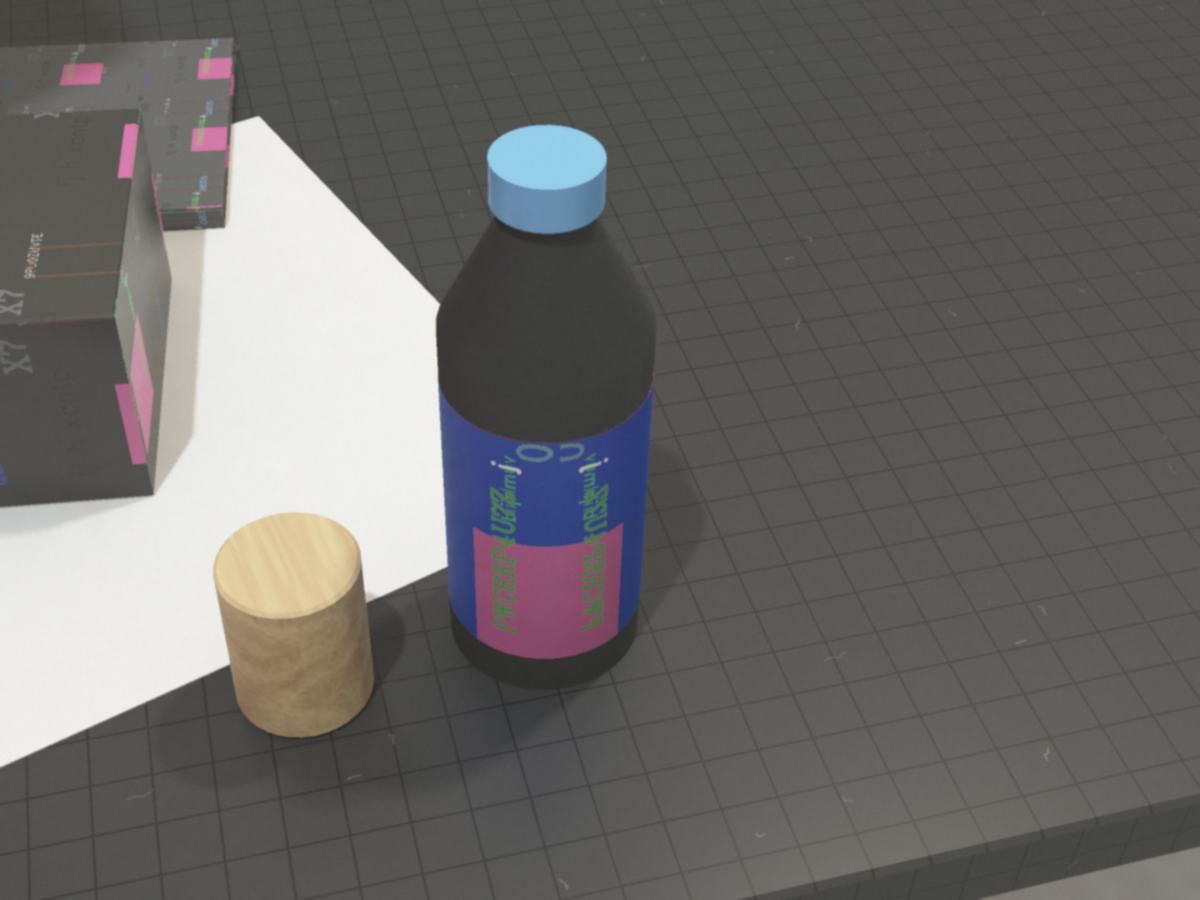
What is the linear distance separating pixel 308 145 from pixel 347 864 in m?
0.378

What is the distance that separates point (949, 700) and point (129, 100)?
459mm

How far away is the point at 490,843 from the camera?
0.467 metres

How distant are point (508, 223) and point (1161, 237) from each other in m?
0.389

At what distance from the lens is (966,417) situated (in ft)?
1.999

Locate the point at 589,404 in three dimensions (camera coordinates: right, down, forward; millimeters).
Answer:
(-3, -12, 433)

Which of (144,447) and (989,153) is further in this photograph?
(989,153)

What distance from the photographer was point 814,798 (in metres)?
0.481

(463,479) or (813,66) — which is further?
(813,66)

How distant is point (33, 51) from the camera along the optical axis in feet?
2.522

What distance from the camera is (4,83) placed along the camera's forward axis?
29.40 inches

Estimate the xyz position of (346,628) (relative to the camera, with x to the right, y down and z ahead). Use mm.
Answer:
(-73, 51, 471)

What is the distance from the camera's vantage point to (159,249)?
627mm

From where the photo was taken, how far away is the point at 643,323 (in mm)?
441

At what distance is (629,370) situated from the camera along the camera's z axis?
43.5cm

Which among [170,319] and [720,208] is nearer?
[170,319]

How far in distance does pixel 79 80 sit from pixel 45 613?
32.2 cm
